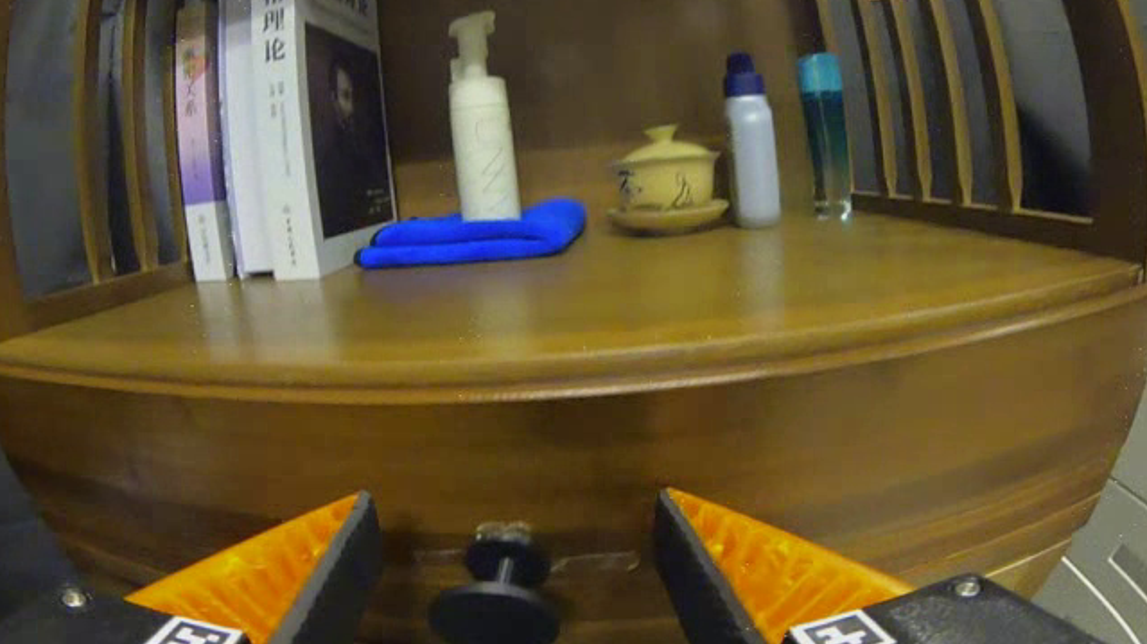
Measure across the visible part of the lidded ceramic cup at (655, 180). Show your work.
True size ≈ 6.9 cm
Edges: (616, 180), (717, 180)
Apparent size = 717 - 616 = 101 px
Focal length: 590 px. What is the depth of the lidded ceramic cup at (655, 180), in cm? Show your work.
Distance = focal length * true size / apparent size = 590 * 6.9 / 101 = 40.3 cm
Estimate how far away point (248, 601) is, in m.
0.090
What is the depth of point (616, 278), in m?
0.263
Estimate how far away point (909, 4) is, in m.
0.296
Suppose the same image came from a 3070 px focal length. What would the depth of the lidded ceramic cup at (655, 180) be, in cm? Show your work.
Distance = focal length * true size / apparent size = 3070 * 6.9 / 101 = 209.7 cm
